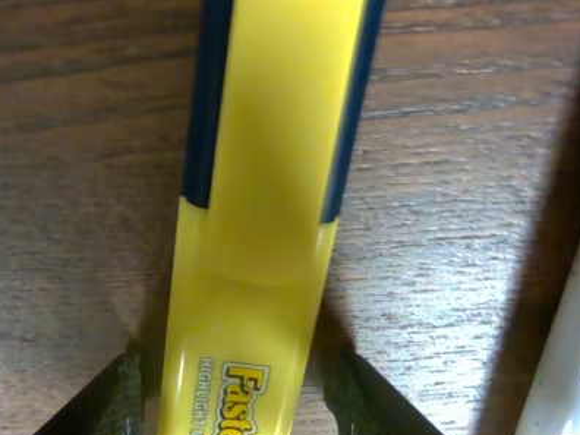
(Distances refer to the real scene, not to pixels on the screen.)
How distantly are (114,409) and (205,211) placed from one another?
0.115 ft

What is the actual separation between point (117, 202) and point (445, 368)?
0.073m

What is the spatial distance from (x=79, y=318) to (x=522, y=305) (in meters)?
0.086

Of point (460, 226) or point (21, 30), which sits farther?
point (460, 226)

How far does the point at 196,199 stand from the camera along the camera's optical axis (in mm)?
68

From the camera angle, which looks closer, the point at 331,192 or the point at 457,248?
the point at 331,192

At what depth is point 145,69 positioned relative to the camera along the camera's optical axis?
7.3 cm

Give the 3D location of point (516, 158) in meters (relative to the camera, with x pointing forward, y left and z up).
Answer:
(0.085, -0.038, 0.010)

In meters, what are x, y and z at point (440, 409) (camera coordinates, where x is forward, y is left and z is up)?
(0.106, -0.032, -0.041)

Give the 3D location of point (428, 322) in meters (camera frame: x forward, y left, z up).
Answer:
(0.097, -0.027, -0.020)

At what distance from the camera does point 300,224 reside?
69mm

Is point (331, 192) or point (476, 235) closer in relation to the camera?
point (331, 192)

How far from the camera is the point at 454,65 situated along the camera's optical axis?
0.078 m

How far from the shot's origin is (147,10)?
0.227 feet

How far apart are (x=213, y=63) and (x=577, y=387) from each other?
3.27 inches

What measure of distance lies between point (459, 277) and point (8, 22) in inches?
3.50

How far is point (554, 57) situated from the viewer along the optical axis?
0.258ft

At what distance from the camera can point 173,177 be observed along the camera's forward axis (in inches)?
3.14

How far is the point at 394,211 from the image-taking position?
86 mm

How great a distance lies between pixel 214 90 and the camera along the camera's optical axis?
0.202ft

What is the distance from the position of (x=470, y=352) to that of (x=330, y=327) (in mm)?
29
